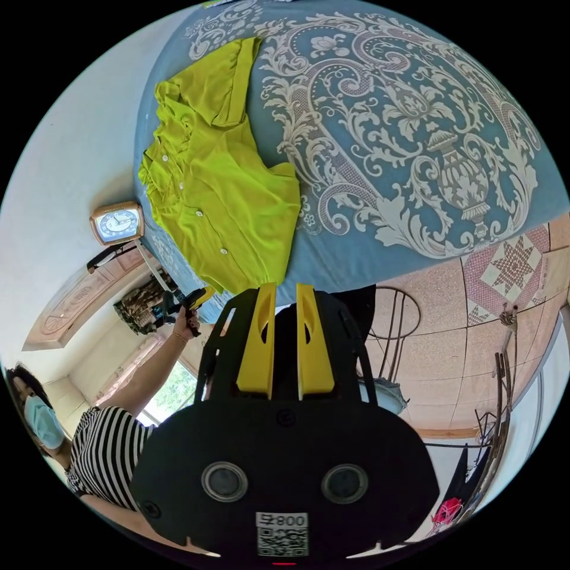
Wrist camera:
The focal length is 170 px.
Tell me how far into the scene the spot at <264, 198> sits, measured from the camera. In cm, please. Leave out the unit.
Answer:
33.0
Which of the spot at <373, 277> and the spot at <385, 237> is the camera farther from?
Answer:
spot at <373, 277>
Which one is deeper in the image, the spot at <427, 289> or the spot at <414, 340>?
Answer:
spot at <414, 340>
